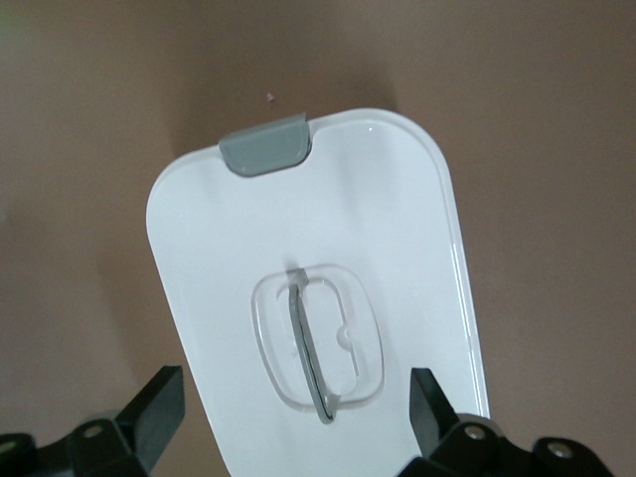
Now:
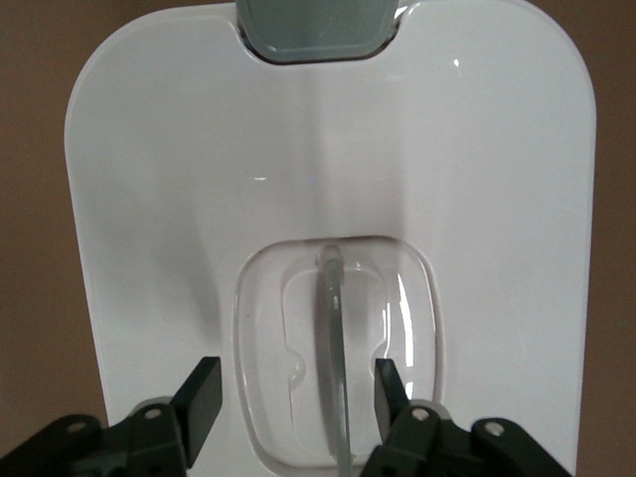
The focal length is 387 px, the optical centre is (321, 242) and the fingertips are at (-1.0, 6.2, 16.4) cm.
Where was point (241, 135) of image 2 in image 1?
[237, 218]
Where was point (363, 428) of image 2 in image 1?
[340, 377]
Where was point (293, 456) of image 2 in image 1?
[303, 399]
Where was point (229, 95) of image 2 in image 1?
[226, 198]
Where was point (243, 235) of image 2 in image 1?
[250, 273]
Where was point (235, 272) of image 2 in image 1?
[248, 295]
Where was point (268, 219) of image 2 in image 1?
[261, 262]
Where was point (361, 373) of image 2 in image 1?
[331, 346]
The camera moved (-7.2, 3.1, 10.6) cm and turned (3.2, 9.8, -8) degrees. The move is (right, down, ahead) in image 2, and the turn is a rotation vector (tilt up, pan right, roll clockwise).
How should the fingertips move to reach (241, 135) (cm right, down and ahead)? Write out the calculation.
Same point in image 1: (237, 218)
Lens distortion: small
With the camera's turn undone = (237, 218) rotated by (-3.2, -9.8, 8) degrees = (168, 222)
Disparity in y = 222 - 135 = 87 px
Pixels from centre = 222 - 242 = -20 px
Depth = (focal length · move down - pixels from centre · move ahead) / disparity = (387 · 3.1 - (-20) · 10.6) / 87 = (1199.7 - (-212)) / 87 = 1411.7 / 87 = 16.2 cm
Right of the camera = (x - centre x) · depth / focal length = (241 - 321) · 16.2 / 387 = -3.3 cm
Down from the camera = (y - centre y) · depth / focal length = (135 - 242) · 16.2 / 387 = -4.5 cm
From the fingertips = (right, down, depth) - fingertips = (-3.3, -4.5, 16.2) - (-1.0, 6.2, 16.4) = (-2.3, -10.7, -0.2) cm
Would closing now pinch that exact spot? no
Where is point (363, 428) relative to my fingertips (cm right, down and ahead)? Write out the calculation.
Same point in image 1: (340, 377)
Lens distortion: small
With the camera's turn undone = (340, 377) rotated by (-3.2, -9.8, 8) degrees = (252, 400)
Disparity in x = 252 - 363 = -111 px
Pixels from centre = 252 - 321 = -69 px
Depth = (focal length · move right - pixels from centre · move ahead) / disparity = (387 · (-7.2) - (-69) · 10.6) / (-111) = (-2786.4 - (-731.4)) / (-111) = -2055 / (-111) = 18.5 cm
Right of the camera = (x - centre x) · depth / focal length = (363 - 321) · 18.5 / 387 = 2.0 cm
Down from the camera = (y - centre y) · depth / focal length = (428 - 242) · 18.5 / 387 = 8.9 cm
From the fingertips = (right, down, depth) - fingertips = (2.0, 8.9, 18.5) - (-1.0, 6.2, 16.4) = (3.0, 2.7, 2.1) cm
Would closing now pinch that exact spot? no
